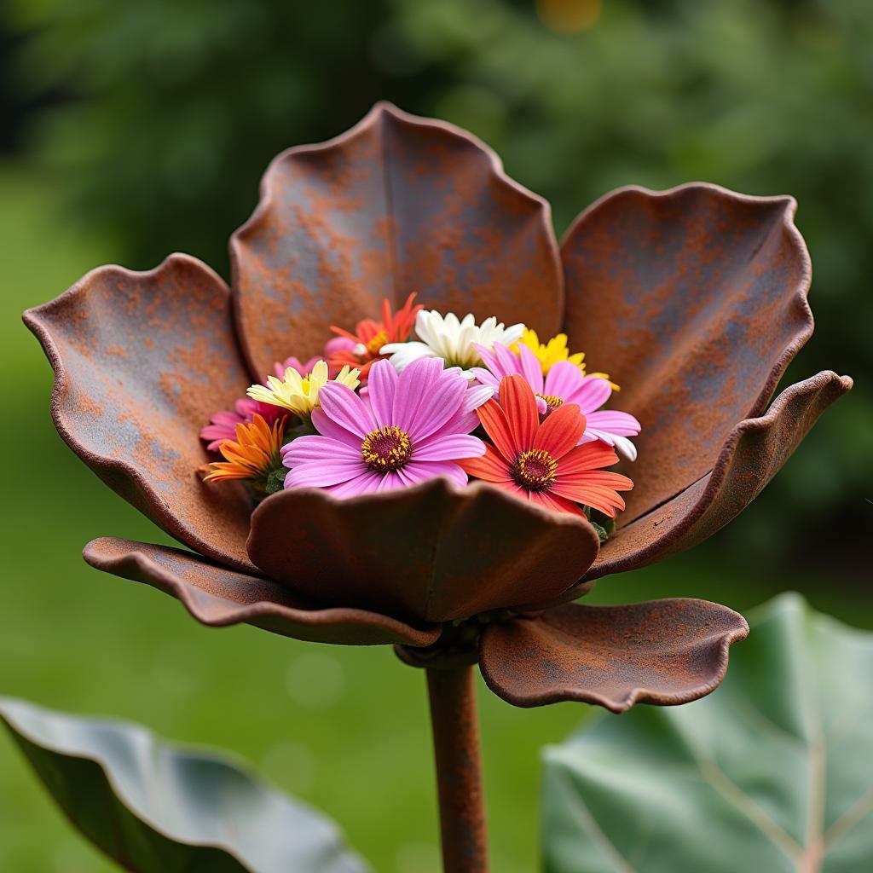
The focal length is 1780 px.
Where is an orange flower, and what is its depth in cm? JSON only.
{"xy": [545, 453], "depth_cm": 58.1}
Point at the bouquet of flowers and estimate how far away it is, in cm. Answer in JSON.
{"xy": [431, 416], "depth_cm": 57.9}
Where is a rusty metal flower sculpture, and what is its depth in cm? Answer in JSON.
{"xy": [489, 422], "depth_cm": 57.9}
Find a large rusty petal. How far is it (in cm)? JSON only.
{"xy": [419, 549], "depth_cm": 52.8}
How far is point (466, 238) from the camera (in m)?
0.697
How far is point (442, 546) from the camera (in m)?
0.527
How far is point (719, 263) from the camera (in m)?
0.650
